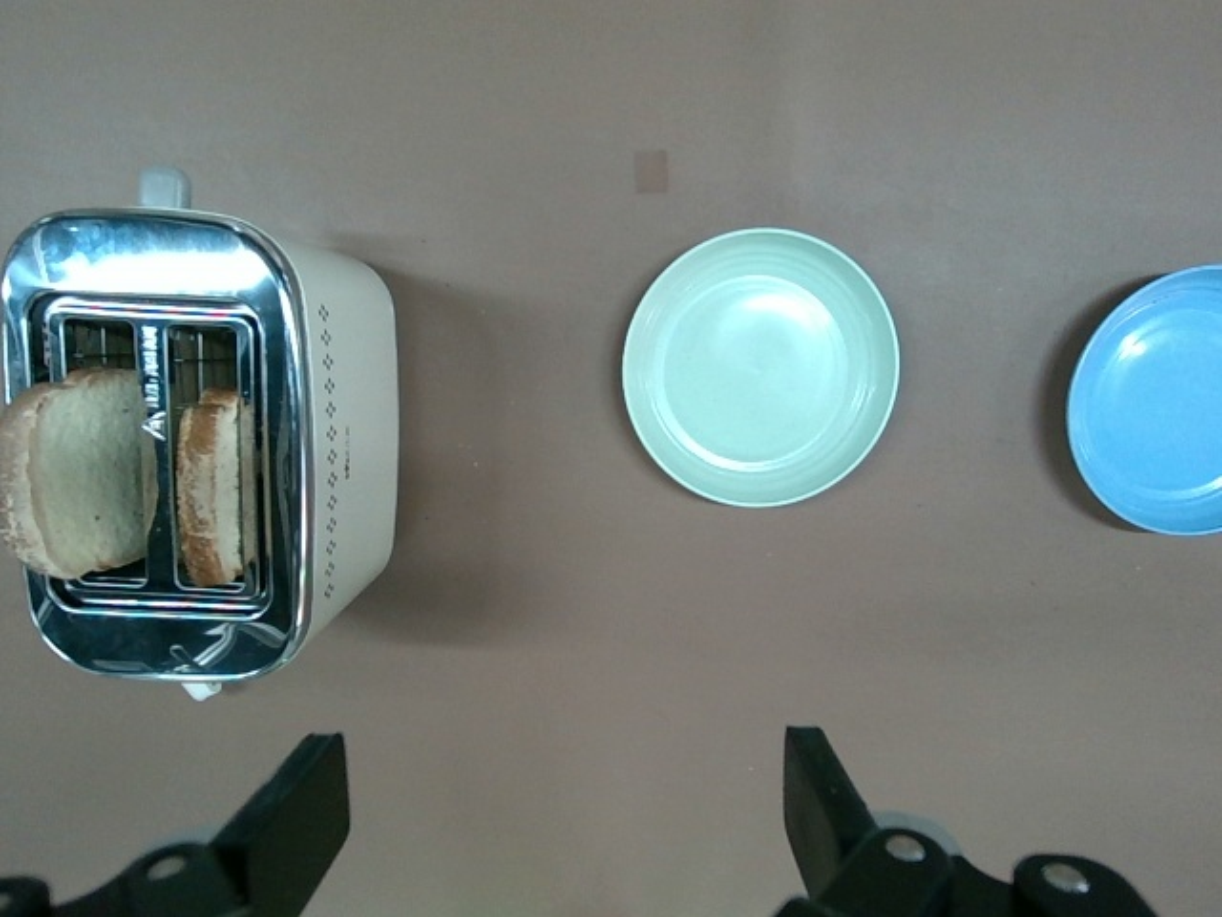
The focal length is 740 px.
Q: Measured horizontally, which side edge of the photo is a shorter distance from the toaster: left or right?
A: left
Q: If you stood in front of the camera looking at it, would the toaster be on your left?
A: no
